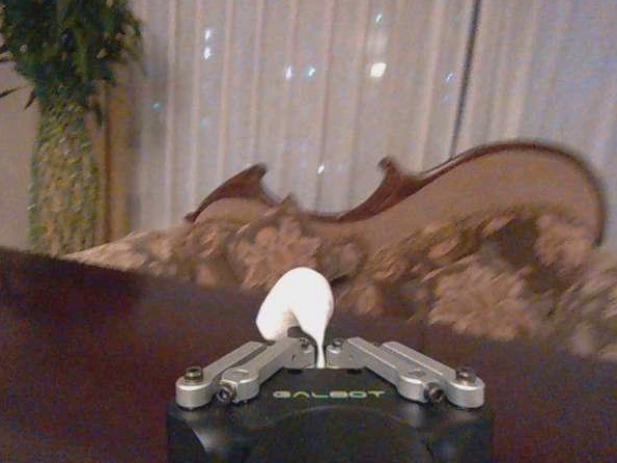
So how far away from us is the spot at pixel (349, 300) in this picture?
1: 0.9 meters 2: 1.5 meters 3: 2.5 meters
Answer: 2
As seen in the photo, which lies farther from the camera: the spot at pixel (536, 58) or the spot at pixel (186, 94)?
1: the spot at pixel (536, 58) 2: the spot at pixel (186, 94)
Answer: 2
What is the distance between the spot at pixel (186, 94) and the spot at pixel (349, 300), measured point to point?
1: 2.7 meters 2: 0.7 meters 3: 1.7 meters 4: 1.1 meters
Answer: 3
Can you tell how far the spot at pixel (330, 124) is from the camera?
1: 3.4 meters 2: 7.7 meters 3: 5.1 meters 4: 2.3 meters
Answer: 4
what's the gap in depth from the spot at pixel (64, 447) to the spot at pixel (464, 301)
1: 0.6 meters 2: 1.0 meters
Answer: 2
